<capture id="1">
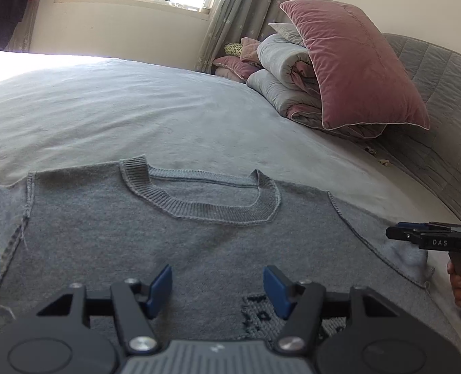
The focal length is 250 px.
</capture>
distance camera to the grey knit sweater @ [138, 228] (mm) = 190
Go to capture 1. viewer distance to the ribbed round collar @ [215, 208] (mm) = 248
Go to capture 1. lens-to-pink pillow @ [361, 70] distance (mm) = 645
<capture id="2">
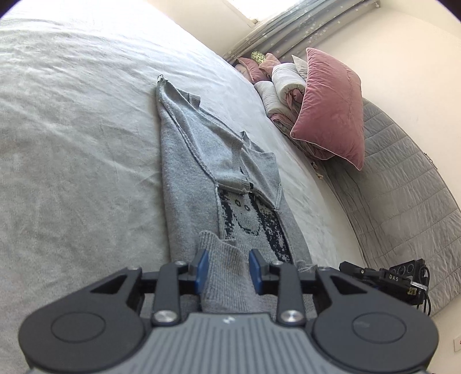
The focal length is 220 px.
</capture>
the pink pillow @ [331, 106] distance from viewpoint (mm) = 838
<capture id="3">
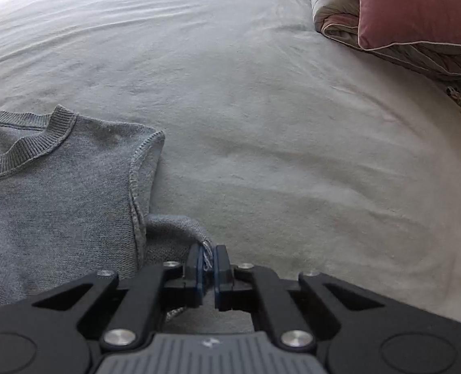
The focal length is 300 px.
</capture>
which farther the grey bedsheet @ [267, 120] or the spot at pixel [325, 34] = spot at pixel [325, 34]
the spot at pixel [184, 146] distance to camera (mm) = 263
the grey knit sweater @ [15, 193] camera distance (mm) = 190
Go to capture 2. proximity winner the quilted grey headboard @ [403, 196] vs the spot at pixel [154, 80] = spot at pixel [154, 80]
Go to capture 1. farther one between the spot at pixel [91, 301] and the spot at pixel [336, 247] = spot at pixel [336, 247]
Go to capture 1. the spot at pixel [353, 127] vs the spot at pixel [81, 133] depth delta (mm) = 596
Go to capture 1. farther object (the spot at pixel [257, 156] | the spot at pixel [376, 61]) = spot at pixel [376, 61]
